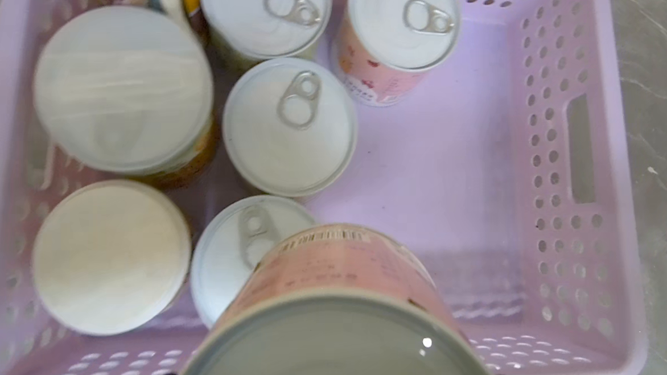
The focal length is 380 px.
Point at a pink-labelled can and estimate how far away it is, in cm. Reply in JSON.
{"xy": [402, 16], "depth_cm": 24.0}
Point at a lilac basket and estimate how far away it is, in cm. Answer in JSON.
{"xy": [486, 173], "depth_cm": 30.2}
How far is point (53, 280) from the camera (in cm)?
16.8
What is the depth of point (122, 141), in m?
0.175
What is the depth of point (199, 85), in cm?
18.2
